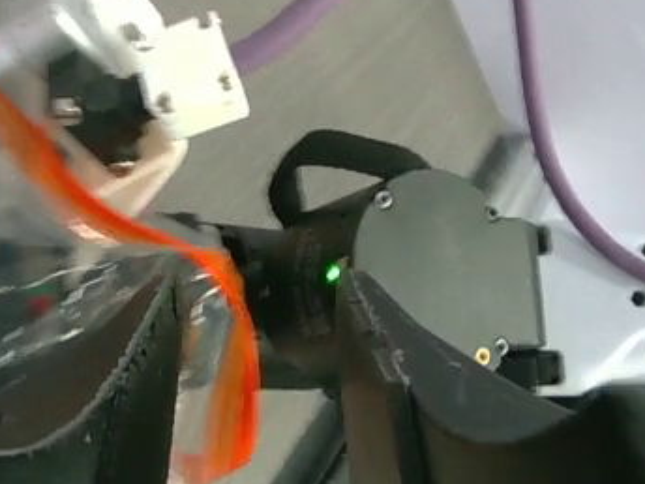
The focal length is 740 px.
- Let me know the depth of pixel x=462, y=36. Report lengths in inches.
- About 28.5 in.
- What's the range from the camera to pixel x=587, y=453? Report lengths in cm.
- About 4.3 cm.
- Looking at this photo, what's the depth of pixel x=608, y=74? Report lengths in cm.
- About 74.2 cm.
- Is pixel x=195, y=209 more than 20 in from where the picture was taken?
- No.
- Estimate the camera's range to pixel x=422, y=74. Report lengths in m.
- About 0.652 m.
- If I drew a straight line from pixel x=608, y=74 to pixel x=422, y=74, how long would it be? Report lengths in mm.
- About 218 mm.
